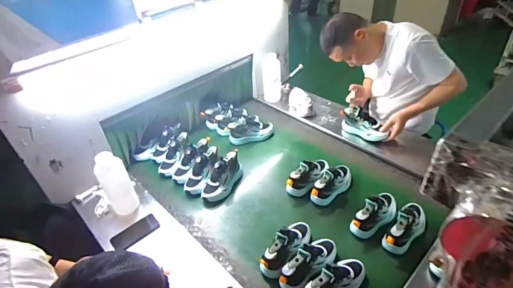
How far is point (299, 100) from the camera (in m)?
1.591
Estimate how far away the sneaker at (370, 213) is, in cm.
107.6
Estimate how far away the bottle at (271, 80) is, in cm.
166.0
